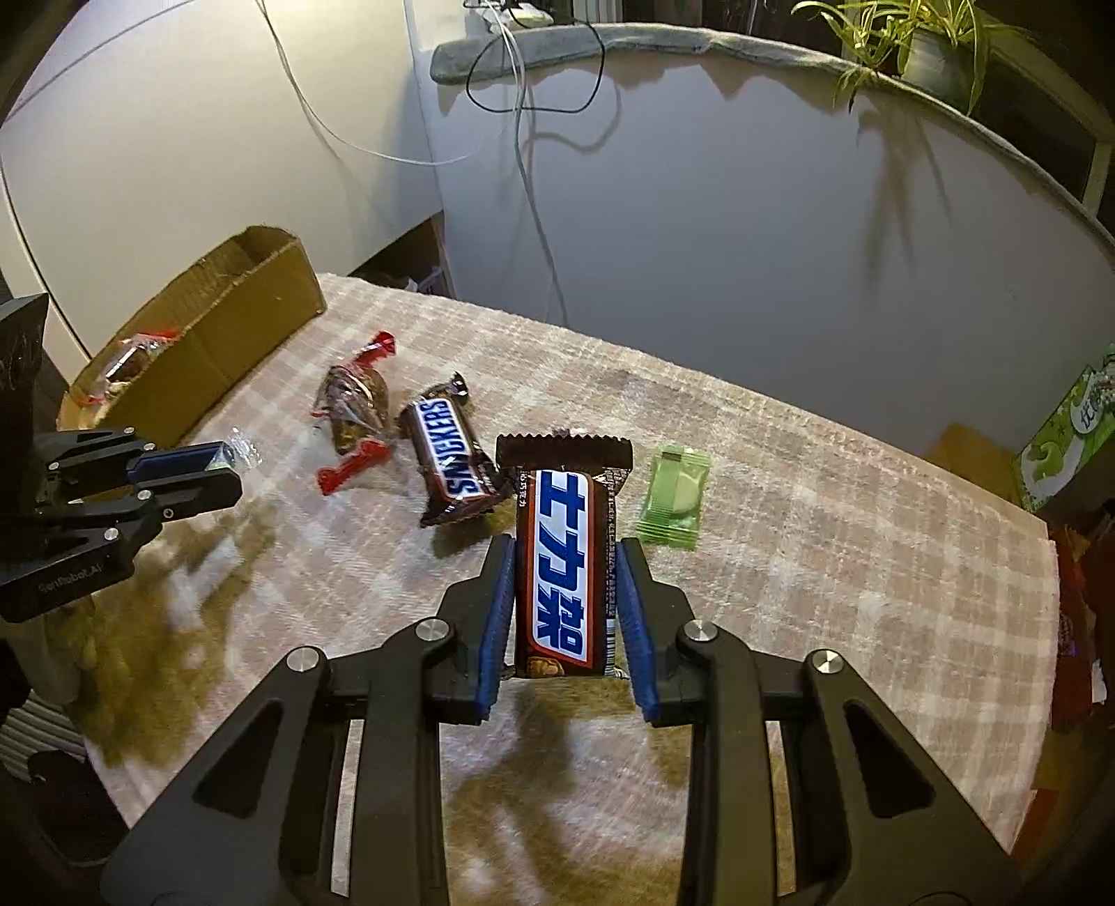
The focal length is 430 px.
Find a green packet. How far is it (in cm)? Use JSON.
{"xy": [673, 495], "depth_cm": 17.3}
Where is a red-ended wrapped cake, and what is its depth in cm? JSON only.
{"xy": [356, 412], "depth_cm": 18.2}
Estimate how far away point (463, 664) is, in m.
0.071
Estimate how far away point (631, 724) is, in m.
0.123
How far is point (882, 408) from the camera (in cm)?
54.7
